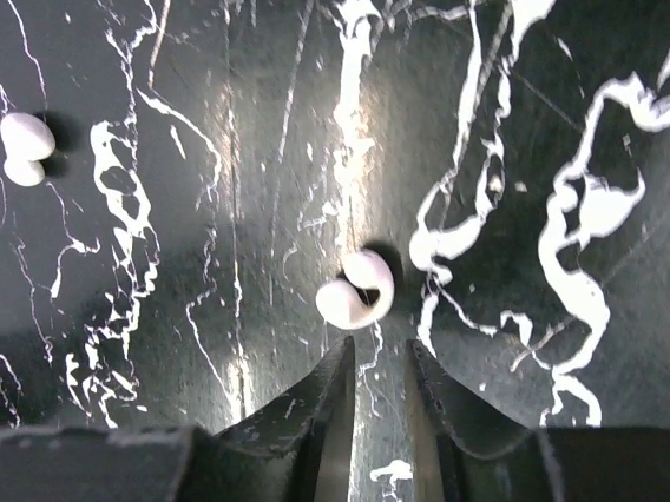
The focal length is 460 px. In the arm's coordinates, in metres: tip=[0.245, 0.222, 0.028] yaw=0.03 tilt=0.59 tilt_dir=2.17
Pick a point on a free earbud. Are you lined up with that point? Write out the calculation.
Free earbud: at (339, 303)
Going straight down, the gripper lands at: (394, 323)
Error right in the image ≈ -0.018 m
Error up in the image ≈ 0.009 m
Image right, in the arm's axes = (cos(yaw), sin(yaw)) = (cos(0.03), sin(0.03)) = (1.000, 0.030)
Image up, in the arm's axes = (-sin(yaw), cos(yaw)) = (-0.030, 1.000)
Move = error right × image right + error up × image up = -0.018 × (1.000, 0.030) + 0.009 × (-0.030, 1.000) = (-0.018, 0.008) m
New position = tip + move = (0.245, 0.222) + (-0.018, 0.008) = (0.227, 0.230) m
Length of the move = √((-0.018)² + 0.008²) = 0.01970 m
Lined up (within 0.02 m)? 0.01970 < 0.02, so yes
